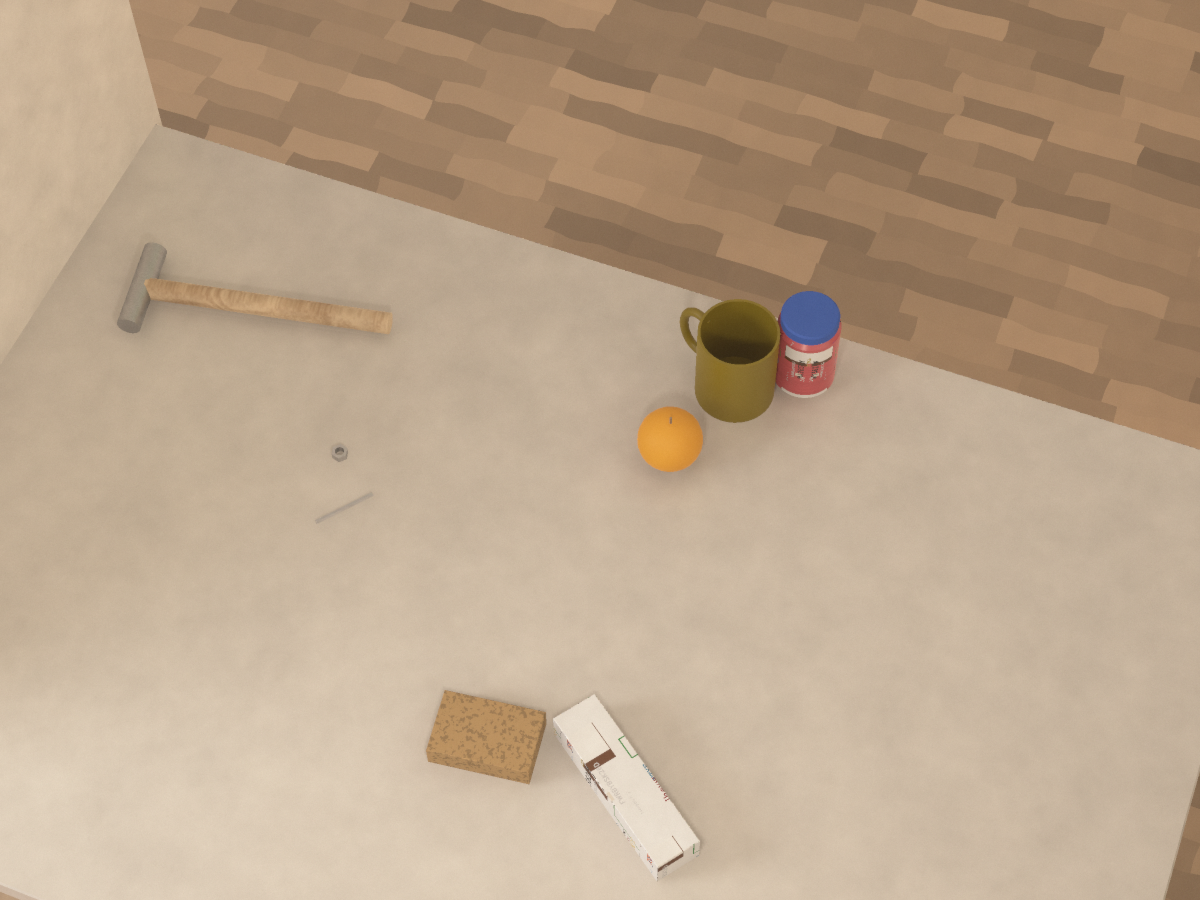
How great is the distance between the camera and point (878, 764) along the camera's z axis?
7.387 ft

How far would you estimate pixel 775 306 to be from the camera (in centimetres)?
366.7

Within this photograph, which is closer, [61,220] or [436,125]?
[61,220]

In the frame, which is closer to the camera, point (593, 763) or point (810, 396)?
point (593, 763)

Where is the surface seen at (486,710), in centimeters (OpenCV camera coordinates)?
(-11.5, 26.3, 225.4)

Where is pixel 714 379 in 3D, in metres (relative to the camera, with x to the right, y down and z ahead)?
(0.124, -0.076, 2.411)

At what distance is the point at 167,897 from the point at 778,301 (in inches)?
70.38

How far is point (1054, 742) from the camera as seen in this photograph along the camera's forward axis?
2.263 m

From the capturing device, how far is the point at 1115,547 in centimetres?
238.2

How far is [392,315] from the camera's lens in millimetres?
2534

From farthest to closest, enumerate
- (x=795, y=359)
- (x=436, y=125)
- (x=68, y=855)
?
1. (x=436, y=125)
2. (x=795, y=359)
3. (x=68, y=855)

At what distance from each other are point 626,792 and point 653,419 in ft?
1.387

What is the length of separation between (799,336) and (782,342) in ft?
0.105

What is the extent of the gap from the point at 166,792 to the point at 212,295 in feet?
1.957

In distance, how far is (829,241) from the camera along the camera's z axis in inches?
147.12

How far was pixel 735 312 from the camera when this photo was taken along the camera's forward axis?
7.999 feet

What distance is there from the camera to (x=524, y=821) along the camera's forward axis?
222.2cm
